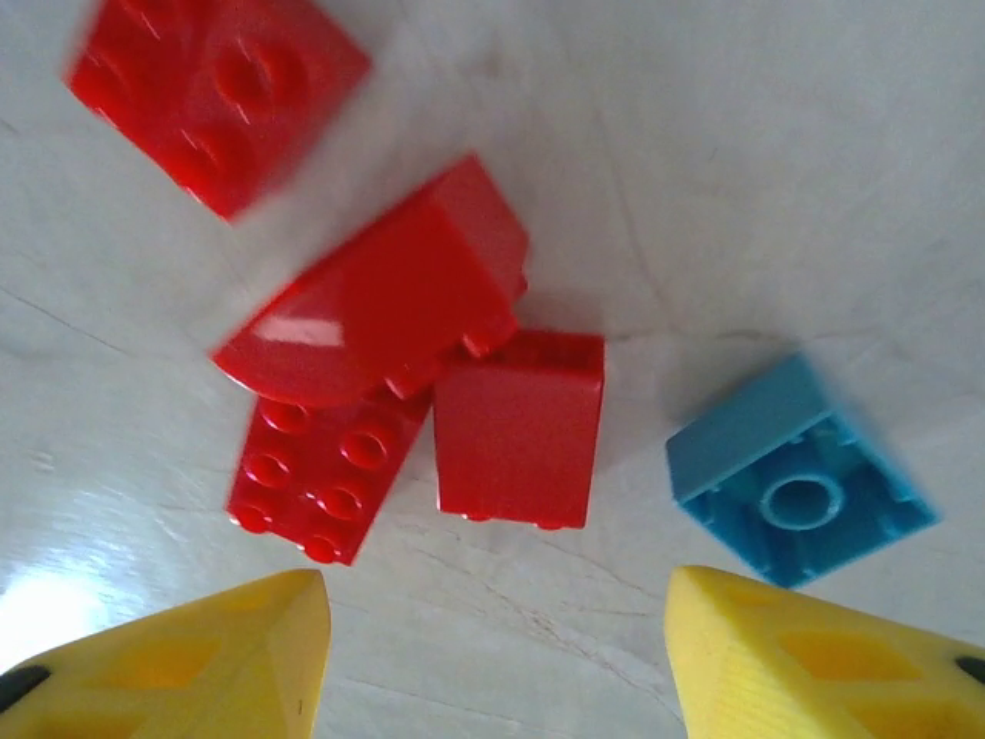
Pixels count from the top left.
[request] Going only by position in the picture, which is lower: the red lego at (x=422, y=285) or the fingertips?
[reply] the fingertips
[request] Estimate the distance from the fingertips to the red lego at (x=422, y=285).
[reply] 4.9cm
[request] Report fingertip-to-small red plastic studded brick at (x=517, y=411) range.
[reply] 3.5cm
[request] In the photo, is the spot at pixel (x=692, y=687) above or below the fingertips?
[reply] below
